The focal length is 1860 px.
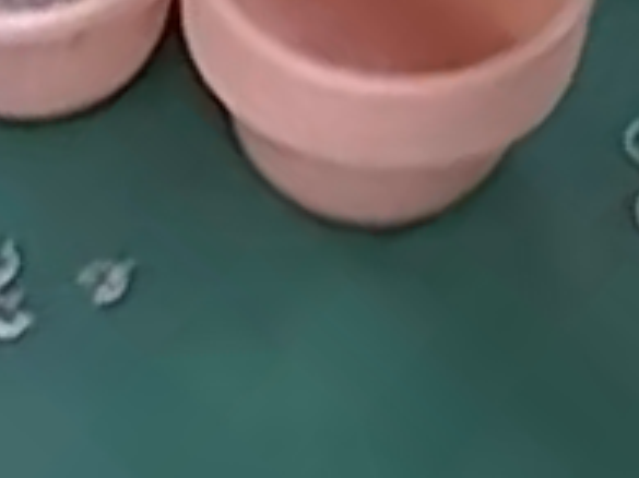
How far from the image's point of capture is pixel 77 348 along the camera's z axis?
72.5 centimetres

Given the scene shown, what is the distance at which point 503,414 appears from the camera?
0.712 m

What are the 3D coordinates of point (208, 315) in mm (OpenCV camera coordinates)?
(-44, 30, 731)

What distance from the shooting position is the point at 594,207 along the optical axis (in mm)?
771

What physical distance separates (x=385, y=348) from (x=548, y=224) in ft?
0.309

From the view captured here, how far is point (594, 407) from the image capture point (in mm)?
718

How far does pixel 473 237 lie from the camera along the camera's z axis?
762mm

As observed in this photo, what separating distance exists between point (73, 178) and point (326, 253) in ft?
0.362

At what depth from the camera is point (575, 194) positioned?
775 millimetres

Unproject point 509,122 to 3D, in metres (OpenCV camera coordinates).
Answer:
(0.070, -0.043, 0.685)

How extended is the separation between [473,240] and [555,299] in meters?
0.042

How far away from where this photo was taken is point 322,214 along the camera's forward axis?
0.746 metres

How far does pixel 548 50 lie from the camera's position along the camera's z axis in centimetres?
67.2

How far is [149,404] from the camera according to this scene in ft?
2.315

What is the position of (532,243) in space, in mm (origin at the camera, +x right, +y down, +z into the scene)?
(87, 2, 761)
